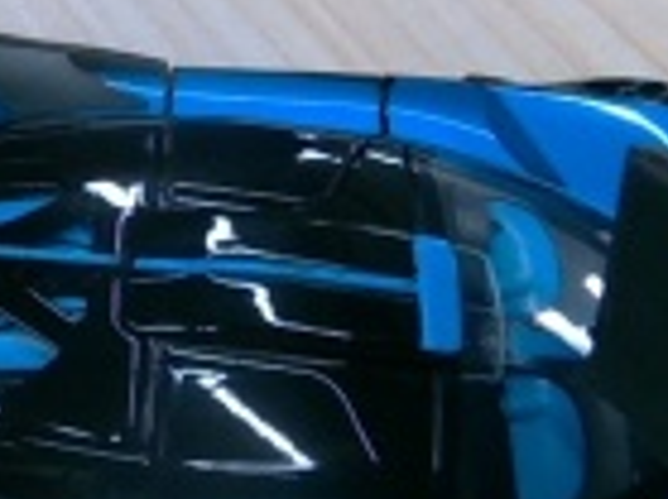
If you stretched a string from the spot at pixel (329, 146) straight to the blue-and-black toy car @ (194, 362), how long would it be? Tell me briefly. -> approx 2.8 cm
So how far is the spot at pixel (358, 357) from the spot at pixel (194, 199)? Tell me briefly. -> Roughly 2.1 cm.
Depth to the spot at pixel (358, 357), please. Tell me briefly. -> Estimated at 9.8 cm.
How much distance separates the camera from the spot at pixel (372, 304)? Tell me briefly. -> Somewhere near 9.9 cm.
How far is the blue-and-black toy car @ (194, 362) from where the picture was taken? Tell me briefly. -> It's roughly 9.4 cm from the lens.
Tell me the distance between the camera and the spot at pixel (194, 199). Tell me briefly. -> 10.0 cm from the camera.
